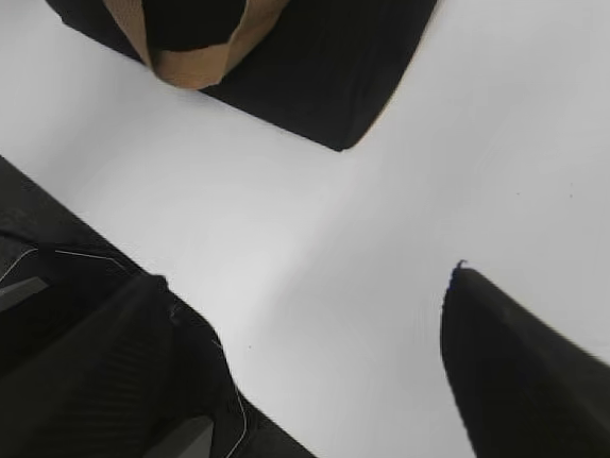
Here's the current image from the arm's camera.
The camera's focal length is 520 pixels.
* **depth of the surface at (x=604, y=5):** 36.1 cm
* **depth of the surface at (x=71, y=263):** 97.3 cm
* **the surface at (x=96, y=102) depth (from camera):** 38.2 cm
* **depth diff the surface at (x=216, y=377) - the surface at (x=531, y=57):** 55.6 cm
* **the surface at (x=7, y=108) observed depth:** 38.7 cm
